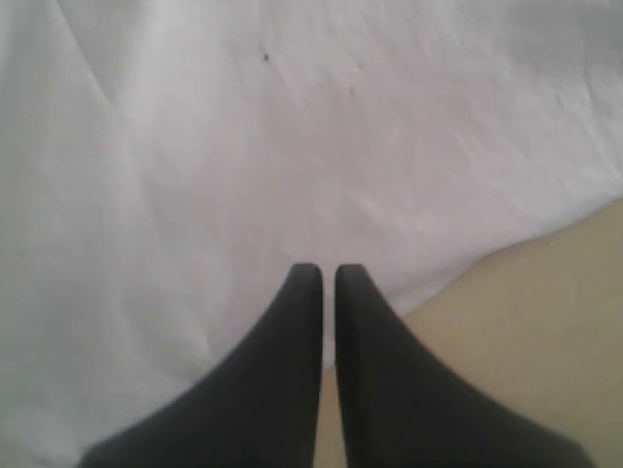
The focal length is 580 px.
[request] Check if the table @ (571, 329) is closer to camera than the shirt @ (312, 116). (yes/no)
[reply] no
